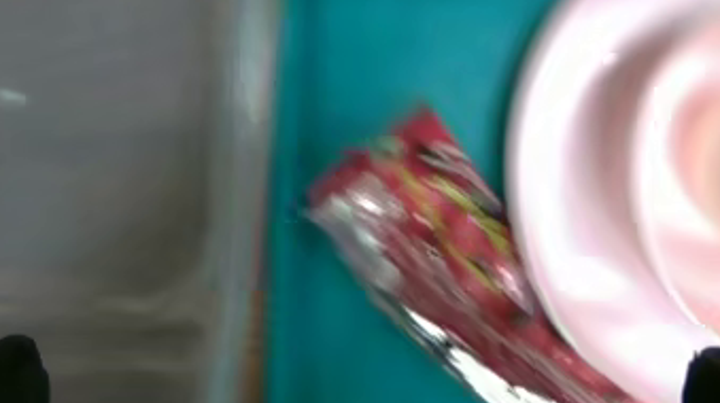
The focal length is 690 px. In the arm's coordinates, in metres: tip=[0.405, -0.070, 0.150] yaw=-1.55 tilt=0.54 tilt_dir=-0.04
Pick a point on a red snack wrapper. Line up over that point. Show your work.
Red snack wrapper: pixel (404, 206)
Spot straight below the gripper: (347, 265)
Gap right in the picture ≈ 0.018 m
Gap up in the picture ≈ 0.020 m
Picture right, in the arm's axes = (cos(yaw), sin(yaw)) = (cos(-1.55), sin(-1.55)) = (0.021, -1.000)
Picture up, in the arm's axes = (-sin(yaw), cos(yaw)) = (1.000, 0.021)
Move = gap right * picture right + gap up * picture up = 0.018 * (0.021, -1.000) + 0.020 * (1.000, 0.021) = (0.020, -0.018) m
New position = tip + move = (0.405, -0.070) + (0.020, -0.018) = (0.425, -0.088) m
Distance to move = sqrt(0.020^2 + (-0.018)^2) = 0.027 m
Lined up already (within 0.02 m)? 0.027 >= 0.02, so no
